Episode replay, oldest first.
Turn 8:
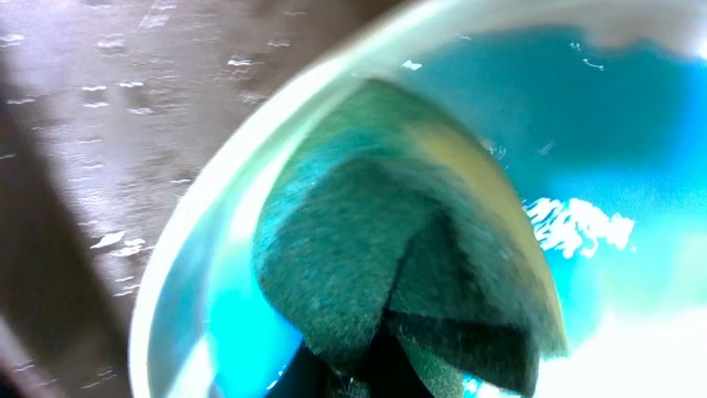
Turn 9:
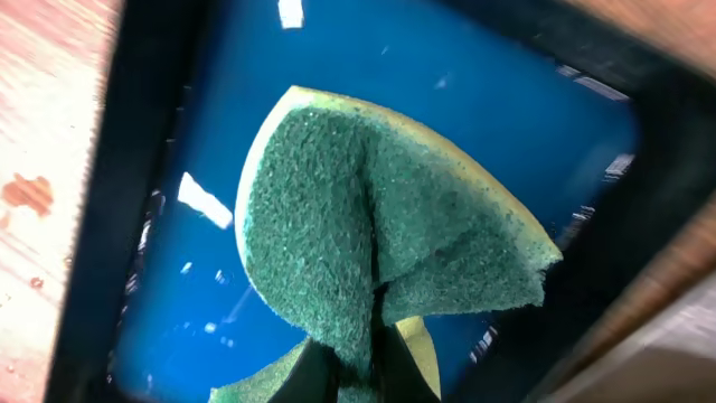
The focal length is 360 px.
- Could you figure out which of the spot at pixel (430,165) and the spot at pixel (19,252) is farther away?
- The spot at pixel (19,252)
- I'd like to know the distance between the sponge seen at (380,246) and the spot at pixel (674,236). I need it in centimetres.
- 14.9 cm
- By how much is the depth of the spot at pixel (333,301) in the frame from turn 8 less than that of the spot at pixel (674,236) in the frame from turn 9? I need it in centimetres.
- 7.5 cm
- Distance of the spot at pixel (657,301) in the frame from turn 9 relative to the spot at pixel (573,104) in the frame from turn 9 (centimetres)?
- 10.1 cm
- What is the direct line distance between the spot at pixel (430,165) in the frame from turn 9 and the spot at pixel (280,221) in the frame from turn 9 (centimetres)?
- 3.0 cm
